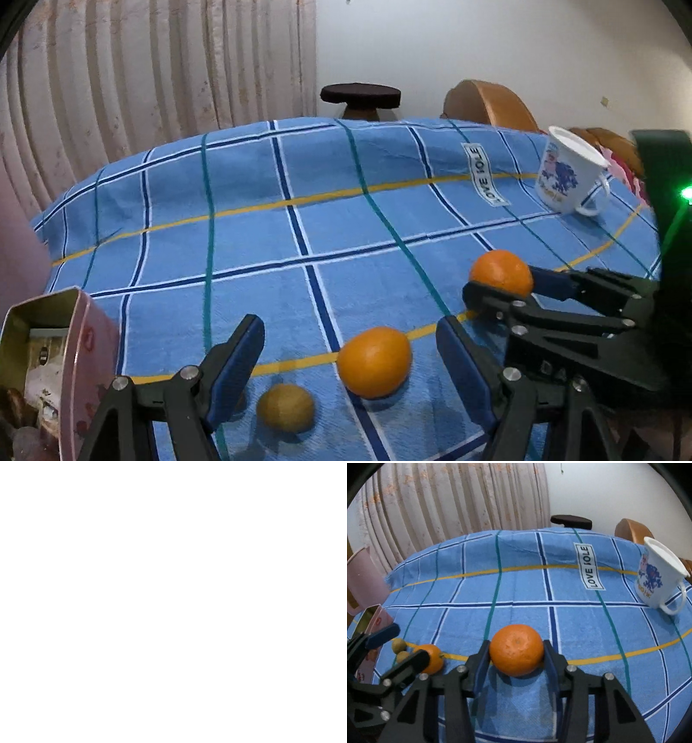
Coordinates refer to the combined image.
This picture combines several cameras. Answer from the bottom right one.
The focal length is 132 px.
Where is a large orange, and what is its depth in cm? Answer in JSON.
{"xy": [516, 649], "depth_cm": 9.6}
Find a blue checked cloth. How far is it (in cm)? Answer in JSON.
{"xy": [519, 583], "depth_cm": 19.9}
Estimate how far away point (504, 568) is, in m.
0.225
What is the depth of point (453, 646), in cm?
14.2
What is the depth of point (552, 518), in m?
1.438
